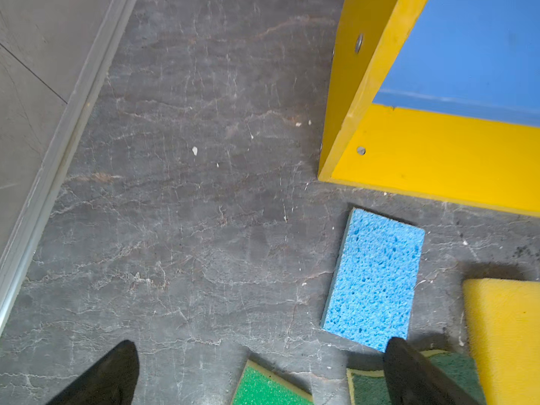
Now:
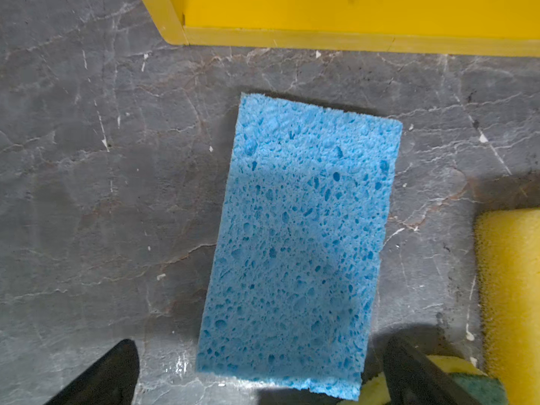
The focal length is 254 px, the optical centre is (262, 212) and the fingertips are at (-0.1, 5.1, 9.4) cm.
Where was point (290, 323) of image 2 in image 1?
[370, 315]
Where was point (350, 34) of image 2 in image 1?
[401, 188]
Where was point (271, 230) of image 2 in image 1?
[363, 269]
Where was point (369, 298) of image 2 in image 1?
[408, 308]
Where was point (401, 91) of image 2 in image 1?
[424, 215]
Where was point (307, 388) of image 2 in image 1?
[376, 349]
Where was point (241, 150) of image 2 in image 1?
[351, 231]
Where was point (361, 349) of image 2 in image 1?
[404, 333]
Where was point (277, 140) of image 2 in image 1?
[368, 229]
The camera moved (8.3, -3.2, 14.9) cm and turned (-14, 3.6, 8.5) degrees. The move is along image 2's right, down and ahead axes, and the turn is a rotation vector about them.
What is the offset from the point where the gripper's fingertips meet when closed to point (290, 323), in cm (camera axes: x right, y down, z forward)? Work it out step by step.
In image 1: (370, 315)
Lens distortion: small
Without the rotation = (370, 315) rotated by (14, -3.6, -8.5) degrees = (355, 232)
Parallax in y = 232 - 323 = -91 px
Pixels from centre = 232 - 212 = 20 px
Depth = (focal length * move down - pixels from centre * move ahead) / parallax = (254 * (-3.2) - 20 * 14.9) / (-91) = (-812.8 - 298) / (-91) = -1110.8 / (-91) = 12.2 cm
Right of the camera ~ 1.3 cm
Down from the camera ~ 5.0 cm
Offset = (right, down, depth) - fingertips = (1.3, 5.0, 12.2) - (-0.1, 5.1, 9.4) = (1.4, -0.1, 2.8) cm
If I closed now, would that point be between the fingertips? no
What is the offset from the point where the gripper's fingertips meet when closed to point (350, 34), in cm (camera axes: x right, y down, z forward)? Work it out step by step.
In image 1: (401, 188)
Lens distortion: small, but non-square pixels can throw off triangulation
Depth ~ 12.1 cm
Right of the camera ~ 4.2 cm
Down from the camera ~ -7.9 cm
Offset = (right, down, depth) - fingertips = (4.2, -7.9, 12.1) - (-0.1, 5.1, 9.4) = (4.3, -13.0, 2.7) cm
If I closed now, would that point be between the fingertips? no
